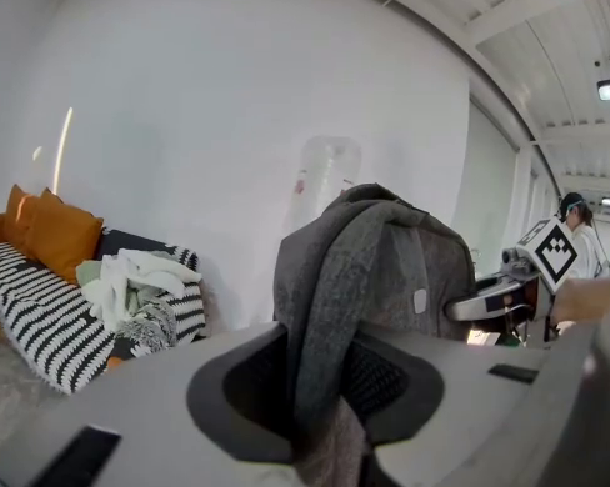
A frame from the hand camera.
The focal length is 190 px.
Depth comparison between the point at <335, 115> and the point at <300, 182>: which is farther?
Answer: the point at <335, 115>
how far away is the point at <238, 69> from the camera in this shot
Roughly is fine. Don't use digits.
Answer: seventy-one centimetres
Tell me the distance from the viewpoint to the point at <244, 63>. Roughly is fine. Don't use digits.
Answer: seventy-one centimetres
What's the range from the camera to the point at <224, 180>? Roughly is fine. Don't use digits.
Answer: eighty-four centimetres
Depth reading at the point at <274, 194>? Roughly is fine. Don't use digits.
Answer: ninety-one centimetres
